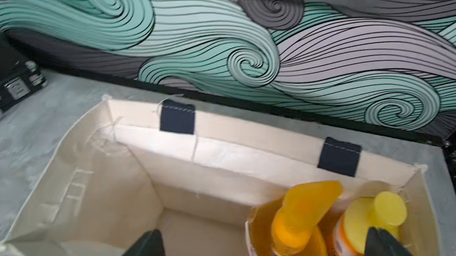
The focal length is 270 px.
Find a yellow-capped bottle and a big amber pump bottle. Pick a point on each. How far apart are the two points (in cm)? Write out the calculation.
Yellow-capped bottle: pixel (380, 211), depth ≈ 23.7 cm
Big amber pump bottle: pixel (285, 239), depth ≈ 23.9 cm
Gap in the image plane ≈ 8.8 cm
Depth gap = 23.9 - 23.7 = 0.2 cm
Distance = √(gap in the image plane² + depth gap²) = √(8.8² + 0.2²) = 8.8 cm
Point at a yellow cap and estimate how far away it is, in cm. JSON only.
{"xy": [309, 200], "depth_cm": 23.4}
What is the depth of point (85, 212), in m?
0.276
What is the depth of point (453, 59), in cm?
48.4
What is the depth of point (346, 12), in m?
0.466
